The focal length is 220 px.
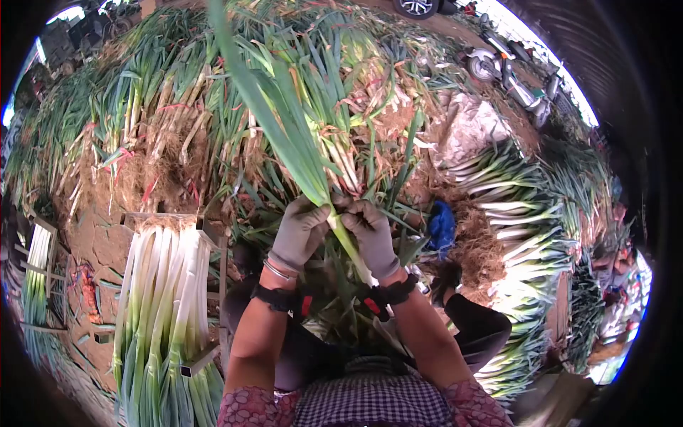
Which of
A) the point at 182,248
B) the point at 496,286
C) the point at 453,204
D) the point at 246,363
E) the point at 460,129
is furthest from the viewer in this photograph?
the point at 460,129

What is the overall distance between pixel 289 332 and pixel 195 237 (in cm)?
32.4

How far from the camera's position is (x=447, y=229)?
0.827m

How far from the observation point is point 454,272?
0.781m

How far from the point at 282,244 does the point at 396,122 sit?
2.212 feet

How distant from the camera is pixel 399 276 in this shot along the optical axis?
1.067 feet

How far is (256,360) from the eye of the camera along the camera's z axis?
24.5 centimetres

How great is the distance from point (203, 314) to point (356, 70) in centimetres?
98.9

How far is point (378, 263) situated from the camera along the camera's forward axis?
0.332 m

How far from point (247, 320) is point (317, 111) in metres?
0.638

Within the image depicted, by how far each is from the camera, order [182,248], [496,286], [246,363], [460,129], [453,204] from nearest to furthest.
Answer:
[246,363] → [182,248] → [496,286] → [453,204] → [460,129]

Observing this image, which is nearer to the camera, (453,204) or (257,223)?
(257,223)

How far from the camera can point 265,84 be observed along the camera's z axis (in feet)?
0.999

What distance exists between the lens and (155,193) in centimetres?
64.6

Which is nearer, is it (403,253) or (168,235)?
(168,235)

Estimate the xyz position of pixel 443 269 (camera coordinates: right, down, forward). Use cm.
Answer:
(49.4, 27.4, 80.5)

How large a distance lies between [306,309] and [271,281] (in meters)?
0.084

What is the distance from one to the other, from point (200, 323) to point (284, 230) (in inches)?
16.07

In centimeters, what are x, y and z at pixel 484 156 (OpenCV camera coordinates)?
(99.7, -30.5, 109.1)

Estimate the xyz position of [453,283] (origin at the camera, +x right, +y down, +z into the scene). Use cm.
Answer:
(51.8, 32.4, 74.7)

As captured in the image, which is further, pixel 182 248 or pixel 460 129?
pixel 460 129

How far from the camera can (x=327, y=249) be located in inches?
24.57

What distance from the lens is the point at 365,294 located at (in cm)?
35.2
